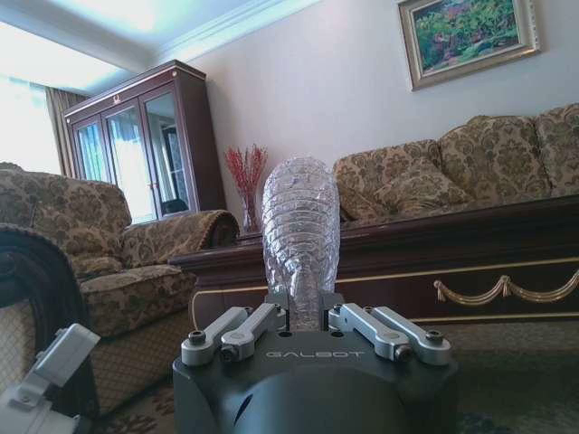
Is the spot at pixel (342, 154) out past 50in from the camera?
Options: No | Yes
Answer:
Yes
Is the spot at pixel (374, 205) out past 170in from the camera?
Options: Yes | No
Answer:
No
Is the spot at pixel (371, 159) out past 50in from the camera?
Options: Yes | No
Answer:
Yes
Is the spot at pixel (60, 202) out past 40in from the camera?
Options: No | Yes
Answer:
Yes
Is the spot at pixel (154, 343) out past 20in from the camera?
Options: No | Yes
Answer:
Yes
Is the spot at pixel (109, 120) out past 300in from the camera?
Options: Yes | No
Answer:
No
